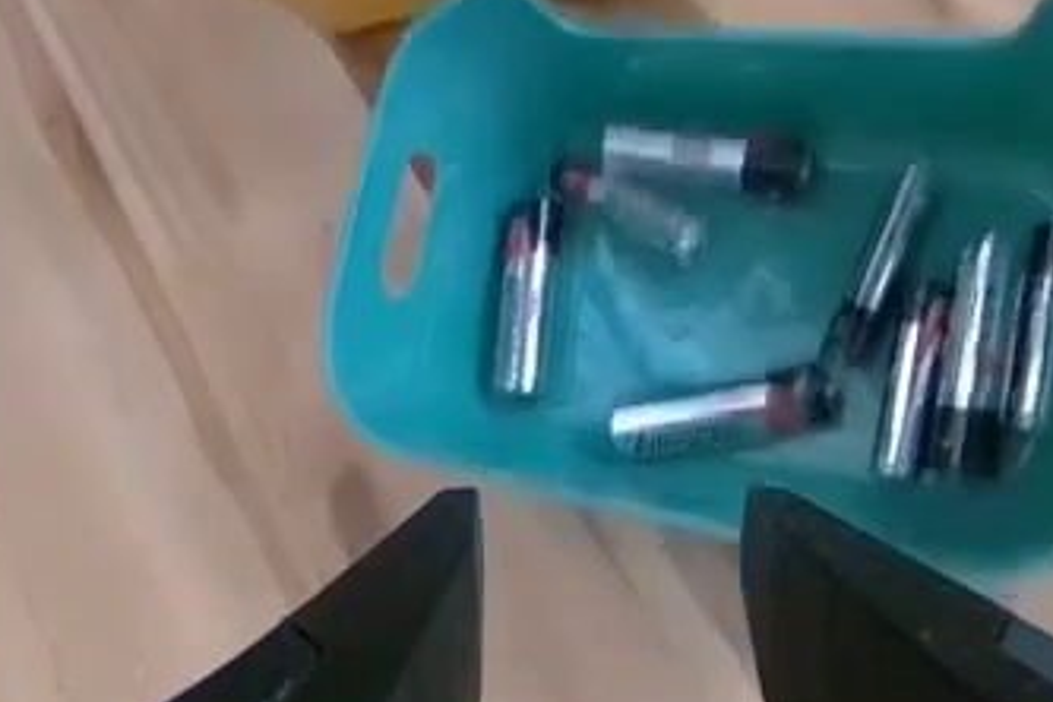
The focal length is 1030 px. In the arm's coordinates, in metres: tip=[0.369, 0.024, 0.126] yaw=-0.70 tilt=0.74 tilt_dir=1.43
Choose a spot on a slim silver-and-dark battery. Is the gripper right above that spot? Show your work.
Slim silver-and-dark battery: pixel (972, 358)
Going straight down, the gripper lands at: (840, 579)
Gap right in the image ≈ 0.031 m
Gap up in the image ≈ 0.043 m
Image right, in the arm's axes = (cos(yaw), sin(yaw)) = (cos(-0.70), sin(-0.70)) = (0.765, -0.644)
Image up, in the arm's axes = (-sin(yaw), cos(yaw)) = (0.644, 0.765)
Move = gap right * image right + gap up * image up = 0.031 * (0.765, -0.644) + 0.043 * (0.644, 0.765) = (0.051, 0.013) m
Target = tip + move = (0.369, 0.024) + (0.051, 0.013) = (0.420, 0.037) m
Length of the move = sqrt(0.051^2 + 0.013^2) = 0.053 m
Lined up (within 0.02 m)? 0.053 >= 0.02, so no
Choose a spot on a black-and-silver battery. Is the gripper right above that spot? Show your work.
Black-and-silver battery: pixel (760, 412)
Going straight down, the gripper lands at: (840, 579)
Gap right in the image ≈ -0.013 m
Gap up in the image ≈ 0.036 m
Image right, in the arm's axes = (cos(yaw), sin(yaw)) = (cos(-0.70), sin(-0.70)) = (0.765, -0.644)
Image up, in the arm's axes = (-sin(yaw), cos(yaw)) = (0.644, 0.765)
Move = gap right * image right + gap up * image up = -0.013 * (0.765, -0.644) + 0.036 * (0.644, 0.765) = (0.013, 0.036) m
Target = tip + move = (0.369, 0.024) + (0.013, 0.036) = (0.382, 0.060) m
Length of the move = sqrt(0.013^2 + 0.036^2) = 0.038 m
Lined up (within 0.02 m)? 0.038 >= 0.02, so no
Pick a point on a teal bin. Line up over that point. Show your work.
Teal bin: pixel (1051, 118)
Going straight down, the gripper lands at: (840, 579)
Gap right in the image ≈ 0.051 m
Gap up in the image ≈ 0.090 m
Image right, in the arm's axes = (cos(yaw), sin(yaw)) = (cos(-0.70), sin(-0.70)) = (0.765, -0.644)
Image up, in the arm's axes = (-sin(yaw), cos(yaw)) = (0.644, 0.765)
Move = gap right * image right + gap up * image up = 0.051 * (0.765, -0.644) + 0.090 * (0.644, 0.765) = (0.097, 0.036) m
Target = tip + move = (0.369, 0.024) + (0.097, 0.036) = (0.466, 0.060) m
Length of the move = sqrt(0.097^2 + 0.036^2) = 0.103 m
Already lined up (within 0.02 m)? 0.103 >= 0.02, so no
